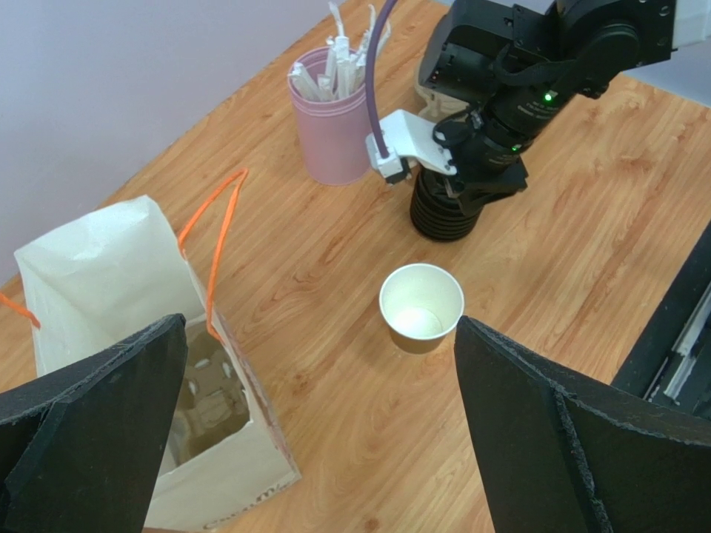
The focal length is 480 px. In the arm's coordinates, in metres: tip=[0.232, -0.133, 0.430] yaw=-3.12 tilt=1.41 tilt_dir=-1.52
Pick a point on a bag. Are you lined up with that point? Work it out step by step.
Bag: at (109, 276)
Spot straight below the gripper: (373, 489)
Offset right in the picture ≈ -0.221 m
Offset up in the picture ≈ 0.154 m
Picture right, in the arm's axes = (cos(yaw), sin(yaw)) = (cos(-3.12), sin(-3.12)) = (-1.000, -0.022)
Picture up, in the arm's axes = (-sin(yaw), cos(yaw)) = (0.022, -1.000)
Move = offset right × picture right + offset up × picture up = -0.221 × (-1.000, -0.022) + 0.154 × (0.022, -1.000) = (0.224, -0.149) m
Goal = tip + move = (0.232, -0.133) + (0.224, -0.149) = (0.456, -0.282) m
Length of the move = √(0.224² + (-0.149)²) = 0.269 m
Lined up (within 0.02 m)? 0.269 ≥ 0.02, so no
